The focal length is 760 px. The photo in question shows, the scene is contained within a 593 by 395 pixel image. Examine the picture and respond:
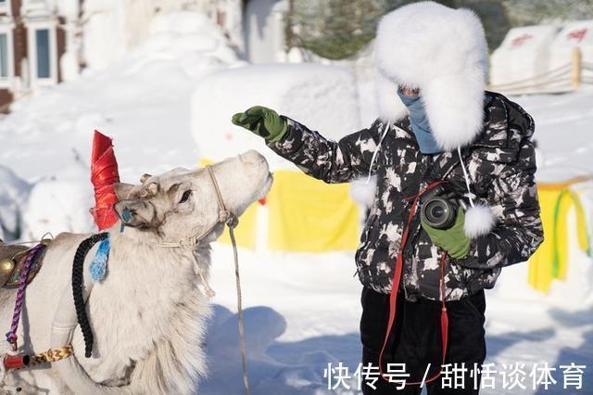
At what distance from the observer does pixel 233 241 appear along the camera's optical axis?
2.70 meters

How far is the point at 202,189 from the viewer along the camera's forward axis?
2555 millimetres

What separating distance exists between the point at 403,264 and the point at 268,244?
5.35 m

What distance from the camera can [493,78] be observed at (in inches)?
734

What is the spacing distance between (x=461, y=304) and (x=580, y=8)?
19913 millimetres

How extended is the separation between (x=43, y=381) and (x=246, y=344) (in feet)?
7.95

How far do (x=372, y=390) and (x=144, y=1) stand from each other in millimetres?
20676

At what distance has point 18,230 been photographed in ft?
23.9

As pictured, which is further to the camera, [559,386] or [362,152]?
[559,386]

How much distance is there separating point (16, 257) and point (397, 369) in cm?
149

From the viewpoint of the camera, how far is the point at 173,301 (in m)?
2.56

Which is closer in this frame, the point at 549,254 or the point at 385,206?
the point at 385,206

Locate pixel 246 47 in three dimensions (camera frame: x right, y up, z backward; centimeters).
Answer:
(-143, 425, -2170)

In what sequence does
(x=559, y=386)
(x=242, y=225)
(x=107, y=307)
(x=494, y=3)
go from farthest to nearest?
1. (x=494, y=3)
2. (x=242, y=225)
3. (x=559, y=386)
4. (x=107, y=307)

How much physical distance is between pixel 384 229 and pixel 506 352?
319 centimetres

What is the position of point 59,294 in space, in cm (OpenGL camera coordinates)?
(-81, -33, -263)

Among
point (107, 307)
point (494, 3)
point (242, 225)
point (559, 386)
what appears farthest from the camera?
point (494, 3)

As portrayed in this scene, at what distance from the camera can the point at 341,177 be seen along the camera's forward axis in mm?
3016

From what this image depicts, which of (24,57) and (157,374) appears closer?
(157,374)

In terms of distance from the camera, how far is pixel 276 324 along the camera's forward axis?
5.27 meters

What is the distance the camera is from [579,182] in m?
6.95

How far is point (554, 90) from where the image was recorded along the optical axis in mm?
16969

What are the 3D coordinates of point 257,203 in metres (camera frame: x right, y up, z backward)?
(-0.41, -0.06, -7.95)
